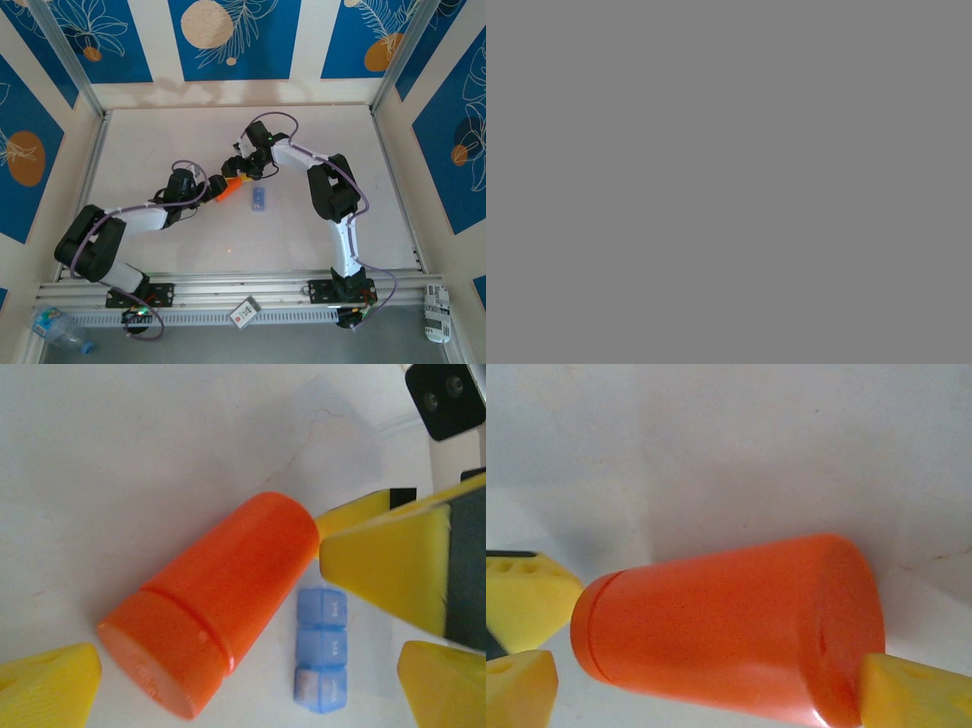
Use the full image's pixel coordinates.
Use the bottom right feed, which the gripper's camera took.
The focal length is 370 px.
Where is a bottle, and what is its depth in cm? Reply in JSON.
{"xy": [731, 626], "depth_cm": 9.6}
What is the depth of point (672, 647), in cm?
10.8
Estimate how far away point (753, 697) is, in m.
0.095
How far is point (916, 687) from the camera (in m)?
0.072
